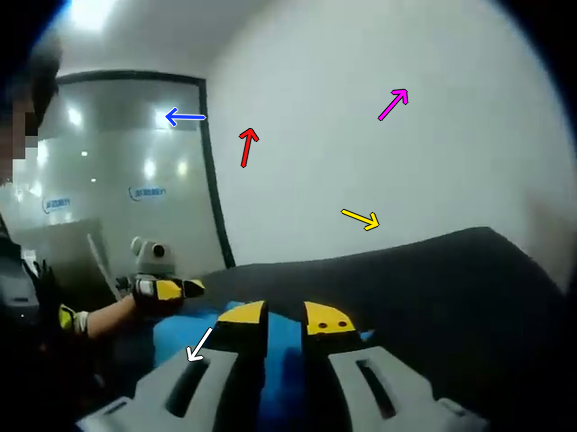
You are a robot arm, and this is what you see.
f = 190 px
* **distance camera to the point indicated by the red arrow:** 895 millimetres
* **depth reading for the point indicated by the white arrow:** 45 millimetres
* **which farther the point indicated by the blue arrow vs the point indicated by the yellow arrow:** The point indicated by the blue arrow
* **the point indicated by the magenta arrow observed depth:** 405 millimetres
